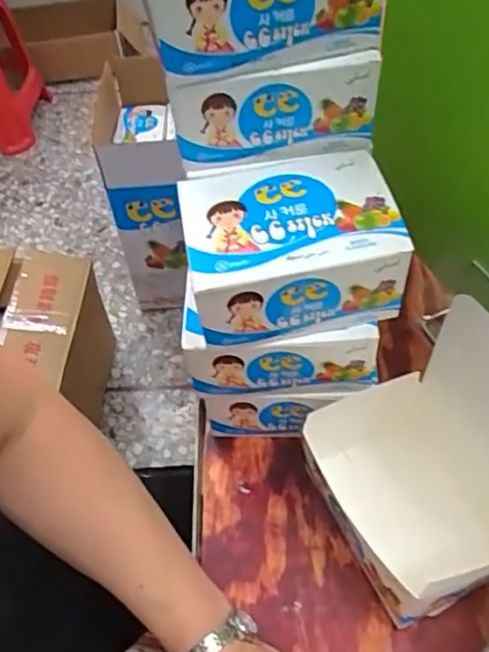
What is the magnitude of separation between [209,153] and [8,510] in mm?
278

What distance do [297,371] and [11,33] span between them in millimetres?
1949

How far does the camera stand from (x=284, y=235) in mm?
389

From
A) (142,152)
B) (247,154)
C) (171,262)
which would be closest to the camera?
(247,154)

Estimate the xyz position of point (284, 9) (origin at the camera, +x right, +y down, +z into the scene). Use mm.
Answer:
(24, -191, 355)

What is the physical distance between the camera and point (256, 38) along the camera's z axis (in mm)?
368

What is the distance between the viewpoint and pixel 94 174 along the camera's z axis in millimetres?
1749

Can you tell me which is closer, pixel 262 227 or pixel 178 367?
pixel 262 227

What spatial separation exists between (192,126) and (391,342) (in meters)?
0.300

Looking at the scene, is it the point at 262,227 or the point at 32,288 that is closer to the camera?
the point at 262,227

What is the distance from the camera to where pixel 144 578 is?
38.8 cm

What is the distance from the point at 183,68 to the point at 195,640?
1.206 ft

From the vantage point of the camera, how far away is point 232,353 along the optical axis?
0.431m

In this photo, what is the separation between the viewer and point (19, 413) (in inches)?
14.56

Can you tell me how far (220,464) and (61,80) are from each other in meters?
1.875

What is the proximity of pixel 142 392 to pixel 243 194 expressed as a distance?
3.051ft

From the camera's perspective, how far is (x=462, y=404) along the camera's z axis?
44.0cm

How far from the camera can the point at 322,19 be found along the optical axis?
14.40 inches

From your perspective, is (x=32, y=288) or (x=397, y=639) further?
(x=32, y=288)

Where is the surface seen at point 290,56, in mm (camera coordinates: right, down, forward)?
(30, -173, 379)

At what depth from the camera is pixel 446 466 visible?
1.531ft

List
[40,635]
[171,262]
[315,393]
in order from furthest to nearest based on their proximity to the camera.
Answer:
[171,262] > [40,635] > [315,393]

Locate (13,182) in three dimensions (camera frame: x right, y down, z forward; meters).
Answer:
(-0.695, -0.433, 1.793)
